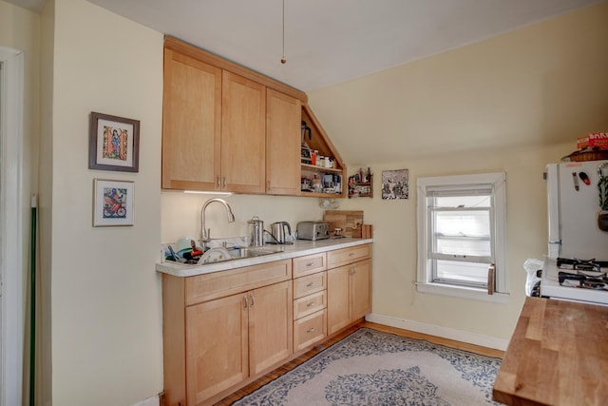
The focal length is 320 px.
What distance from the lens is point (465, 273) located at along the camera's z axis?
328 centimetres

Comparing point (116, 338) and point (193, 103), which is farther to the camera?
point (193, 103)

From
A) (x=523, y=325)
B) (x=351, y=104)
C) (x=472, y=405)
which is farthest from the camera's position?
(x=351, y=104)

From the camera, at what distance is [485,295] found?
3010 millimetres

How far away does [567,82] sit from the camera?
2.30m

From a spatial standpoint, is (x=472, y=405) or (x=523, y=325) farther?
(x=472, y=405)

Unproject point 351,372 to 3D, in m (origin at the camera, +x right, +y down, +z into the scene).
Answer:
(0.37, 1.33, 2.53)

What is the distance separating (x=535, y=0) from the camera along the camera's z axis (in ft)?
6.00

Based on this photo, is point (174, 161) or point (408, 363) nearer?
point (174, 161)

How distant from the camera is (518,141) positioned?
2.80 meters

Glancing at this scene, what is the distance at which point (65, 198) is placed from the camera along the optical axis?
5.80 feet

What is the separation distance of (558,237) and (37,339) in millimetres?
3333

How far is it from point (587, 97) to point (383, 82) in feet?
4.84

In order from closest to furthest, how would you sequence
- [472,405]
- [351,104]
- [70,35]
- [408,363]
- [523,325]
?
[523,325] → [70,35] → [472,405] → [408,363] → [351,104]

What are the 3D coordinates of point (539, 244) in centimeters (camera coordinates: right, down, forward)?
(203, 36, 278)

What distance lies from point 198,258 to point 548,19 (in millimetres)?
2793

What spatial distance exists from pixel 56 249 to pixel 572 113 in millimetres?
3561

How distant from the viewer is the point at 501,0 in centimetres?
182

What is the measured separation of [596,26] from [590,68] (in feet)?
1.00

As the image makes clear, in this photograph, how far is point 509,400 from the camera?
728 millimetres

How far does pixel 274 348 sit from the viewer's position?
248cm

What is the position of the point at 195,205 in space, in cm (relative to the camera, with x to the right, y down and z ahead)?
(-89, 2, 264)

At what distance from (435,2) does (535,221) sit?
2.05 metres
